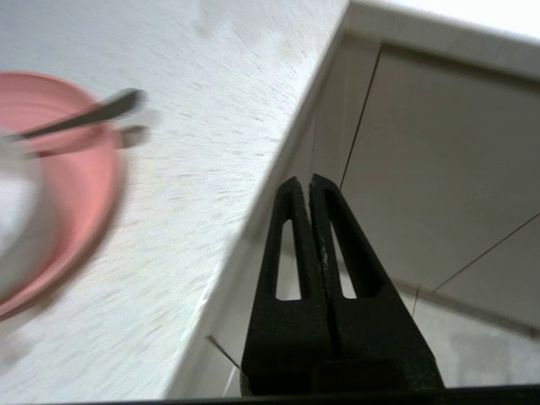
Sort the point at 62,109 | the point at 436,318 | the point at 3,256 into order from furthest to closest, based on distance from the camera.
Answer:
the point at 436,318 > the point at 62,109 > the point at 3,256

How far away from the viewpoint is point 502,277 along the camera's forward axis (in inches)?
31.76

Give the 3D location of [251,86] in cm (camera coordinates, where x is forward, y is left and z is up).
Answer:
(27.0, 1.4, 8.5)

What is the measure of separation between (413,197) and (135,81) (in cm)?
54.1

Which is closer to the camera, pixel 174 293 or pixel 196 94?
pixel 174 293

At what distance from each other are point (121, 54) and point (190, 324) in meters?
0.216

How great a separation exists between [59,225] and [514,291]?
3.163 feet

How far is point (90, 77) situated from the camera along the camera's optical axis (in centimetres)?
27.8

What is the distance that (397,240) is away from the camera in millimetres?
827

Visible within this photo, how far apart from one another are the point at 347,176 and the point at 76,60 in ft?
1.620

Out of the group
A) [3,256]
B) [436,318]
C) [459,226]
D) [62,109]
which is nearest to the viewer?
[3,256]

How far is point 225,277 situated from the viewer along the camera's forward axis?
0.701 feet

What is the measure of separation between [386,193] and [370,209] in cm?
7.6

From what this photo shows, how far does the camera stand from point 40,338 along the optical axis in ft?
0.644

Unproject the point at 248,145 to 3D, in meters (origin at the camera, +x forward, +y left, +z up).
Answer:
(0.247, 0.015, 0.038)

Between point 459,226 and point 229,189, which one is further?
point 459,226

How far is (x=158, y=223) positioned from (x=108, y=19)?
0.196 metres

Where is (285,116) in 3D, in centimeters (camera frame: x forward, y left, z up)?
(25.8, -1.0, 6.0)

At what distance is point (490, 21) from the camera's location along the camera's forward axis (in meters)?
0.330

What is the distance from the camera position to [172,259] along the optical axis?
0.696 ft

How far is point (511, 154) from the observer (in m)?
0.502

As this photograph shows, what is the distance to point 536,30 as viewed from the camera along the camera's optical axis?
0.323 m

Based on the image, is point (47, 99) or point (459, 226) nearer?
point (47, 99)
